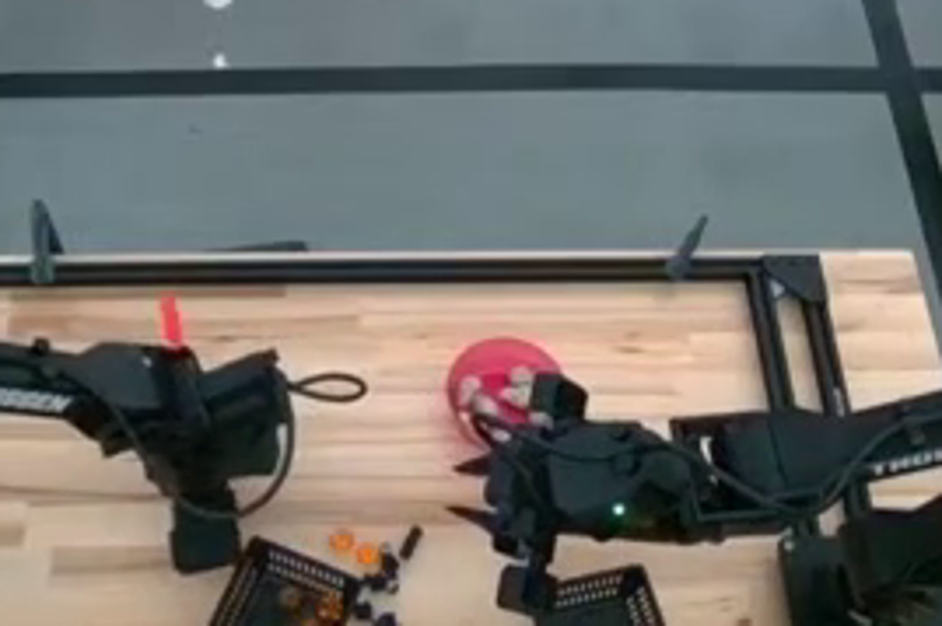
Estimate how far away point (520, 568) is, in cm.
81.1
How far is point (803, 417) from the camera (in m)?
0.723
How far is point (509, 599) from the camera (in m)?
0.806
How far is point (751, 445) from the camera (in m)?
0.724
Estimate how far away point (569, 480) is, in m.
0.718
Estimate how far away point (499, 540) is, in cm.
83.4
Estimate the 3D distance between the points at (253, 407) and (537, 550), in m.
0.252
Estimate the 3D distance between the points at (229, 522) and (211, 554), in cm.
3.2
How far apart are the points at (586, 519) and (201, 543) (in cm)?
35.2
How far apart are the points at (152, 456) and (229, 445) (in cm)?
8.9
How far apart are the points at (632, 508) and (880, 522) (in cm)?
31.0
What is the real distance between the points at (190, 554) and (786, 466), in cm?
49.7
